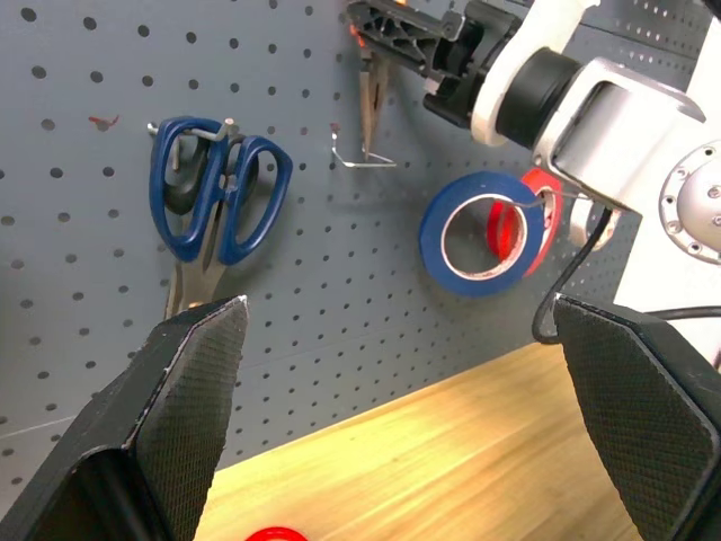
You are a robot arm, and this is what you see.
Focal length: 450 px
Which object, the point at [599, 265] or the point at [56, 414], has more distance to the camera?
point at [599, 265]
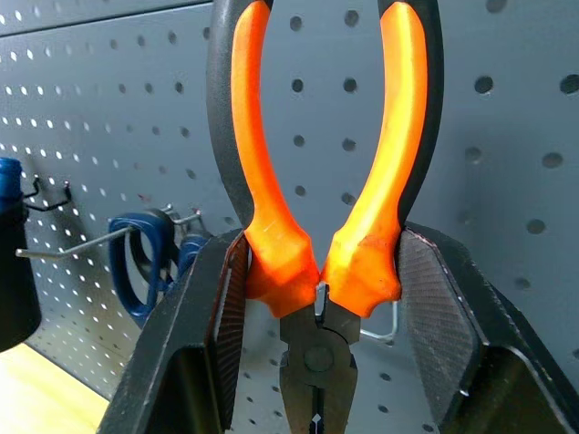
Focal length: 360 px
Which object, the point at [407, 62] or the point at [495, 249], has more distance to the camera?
point at [495, 249]
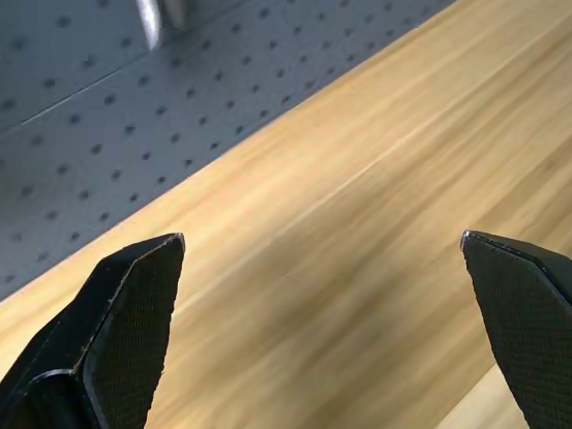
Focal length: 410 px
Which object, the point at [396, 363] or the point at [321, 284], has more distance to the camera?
point at [321, 284]
